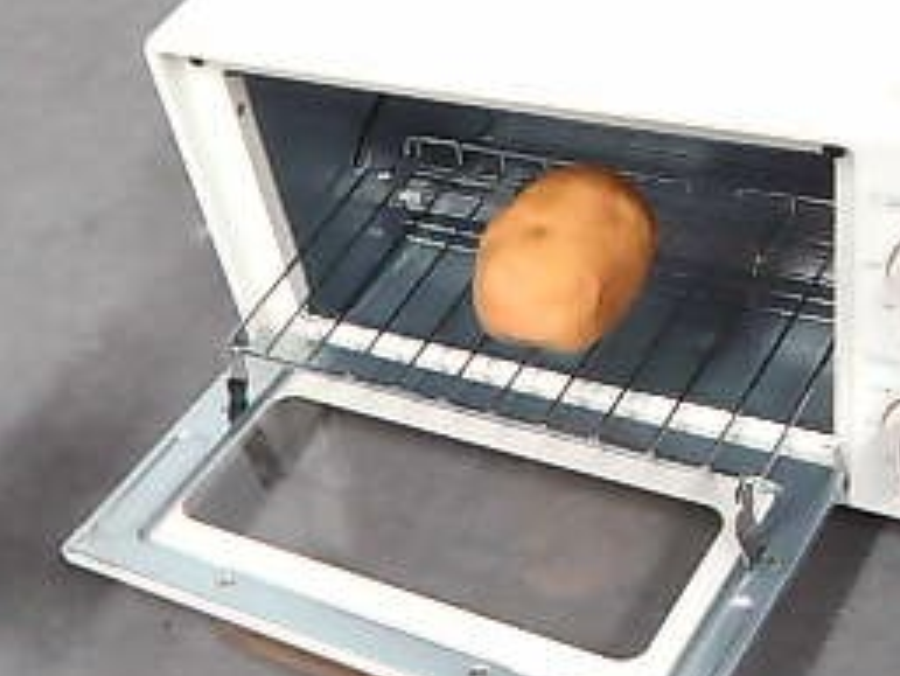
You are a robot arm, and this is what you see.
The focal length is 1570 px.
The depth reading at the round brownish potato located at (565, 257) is 0.608 m.
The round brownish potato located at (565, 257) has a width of 0.065 m.
